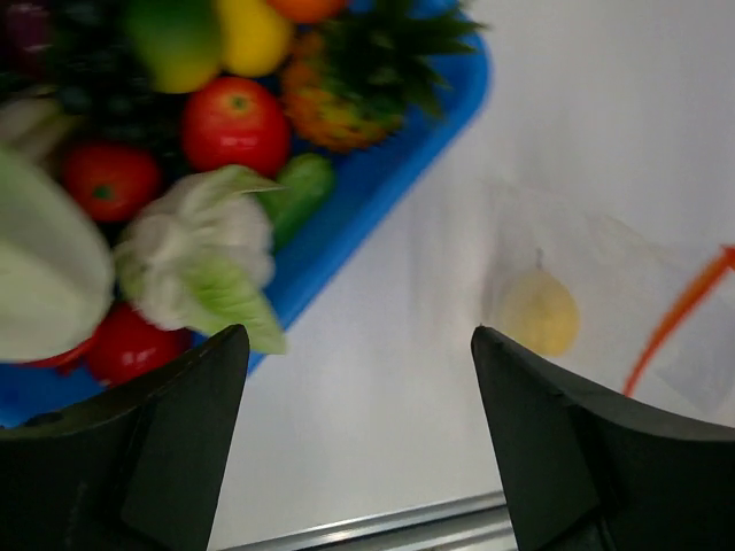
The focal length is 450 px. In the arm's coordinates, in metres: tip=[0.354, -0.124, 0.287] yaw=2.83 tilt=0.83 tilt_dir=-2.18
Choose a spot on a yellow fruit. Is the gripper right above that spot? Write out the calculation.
Yellow fruit: at (256, 33)
Spot straight below the gripper: (294, 289)
Error right in the picture ≈ -0.021 m
Error up in the picture ≈ 0.178 m
Picture right, in the arm's axes = (cos(yaw), sin(yaw)) = (cos(2.83), sin(2.83)) = (-0.952, 0.307)
Picture up, in the arm's axes = (-sin(yaw), cos(yaw)) = (-0.307, -0.952)
Move = error right × picture right + error up × picture up = -0.021 × (-0.952, 0.307) + 0.178 × (-0.307, -0.952) = (-0.035, -0.176) m
Target = tip + move = (0.354, -0.124) + (-0.035, -0.176) = (0.319, -0.300) m
Distance to move = √((-0.035)² + (-0.176)²) = 0.179 m
Lined up (within 0.02 m)? 0.179 ≥ 0.02, so no
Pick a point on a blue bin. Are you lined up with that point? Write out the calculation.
Blue bin: at (373, 177)
Spot straight below the gripper: (294, 289)
Error right in the picture ≈ 0.062 m
Error up in the picture ≈ 0.079 m
Picture right, in the arm's axes = (cos(yaw), sin(yaw)) = (cos(2.83), sin(2.83)) = (-0.952, 0.307)
Picture up, in the arm's axes = (-sin(yaw), cos(yaw)) = (-0.307, -0.952)
Move = error right × picture right + error up × picture up = 0.062 × (-0.952, 0.307) + 0.079 × (-0.307, -0.952) = (-0.083, -0.056) m
Target = tip + move = (0.354, -0.124) + (-0.083, -0.056) = (0.271, -0.180) m
Distance to move = √((-0.083)² + (-0.056)²) = 0.100 m
Lined up (within 0.02 m)? 0.100 ≥ 0.02, so no
